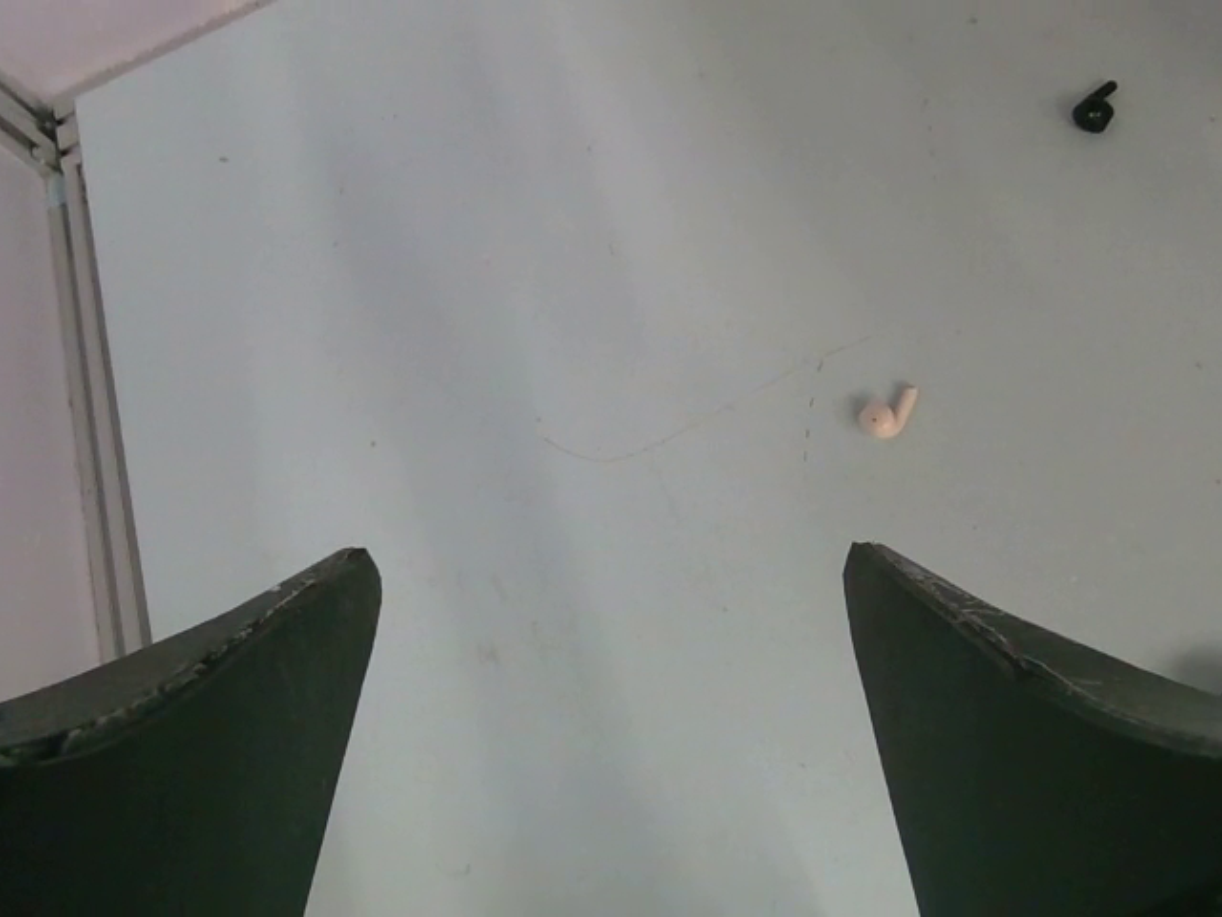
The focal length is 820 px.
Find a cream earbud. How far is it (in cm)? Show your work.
Pixel: (883, 419)
Endpoints: (870, 432), (915, 388)
Span in the image = √((915 - 870)² + (432 - 388)²) = 63 px
Real span ≈ 3.0 cm
Distance from the camera = focal length × real span / span in the image = 820 × 3.0 / 63 = 39.0 cm
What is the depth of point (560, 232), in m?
0.45
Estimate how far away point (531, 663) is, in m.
0.38
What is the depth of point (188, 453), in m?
0.46
